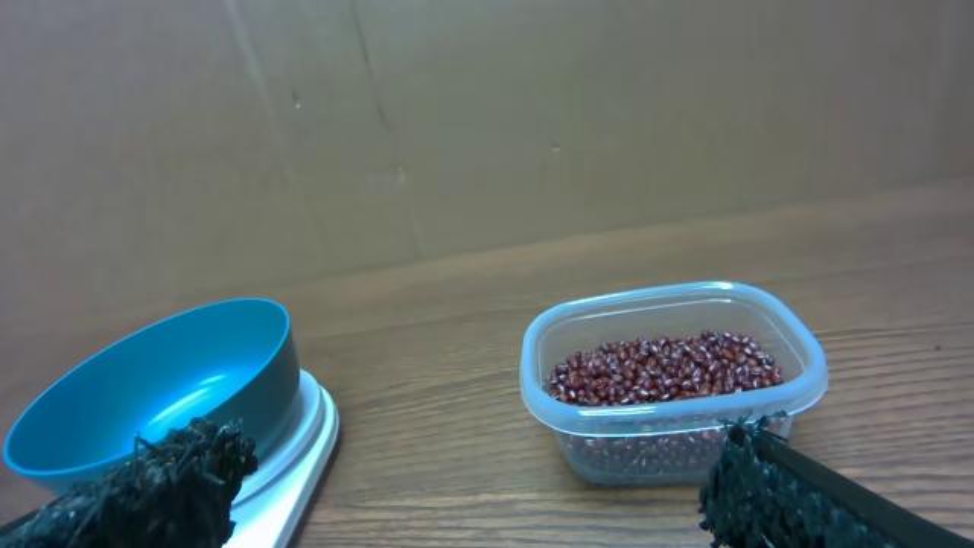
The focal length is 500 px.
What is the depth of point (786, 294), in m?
0.416
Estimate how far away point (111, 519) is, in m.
0.063
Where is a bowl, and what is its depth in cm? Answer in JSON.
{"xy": [647, 443], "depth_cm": 25.1}
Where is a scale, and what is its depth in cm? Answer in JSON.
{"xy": [271, 501], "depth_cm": 30.5}
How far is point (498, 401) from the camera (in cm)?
37.5
